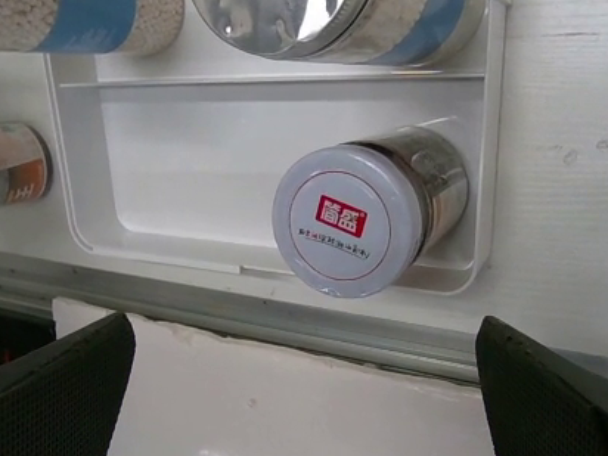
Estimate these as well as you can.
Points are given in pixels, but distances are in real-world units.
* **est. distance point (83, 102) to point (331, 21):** 11.0 in.
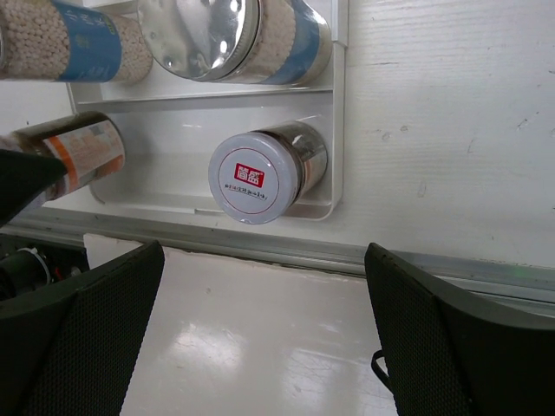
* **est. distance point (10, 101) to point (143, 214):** 9.3 in.
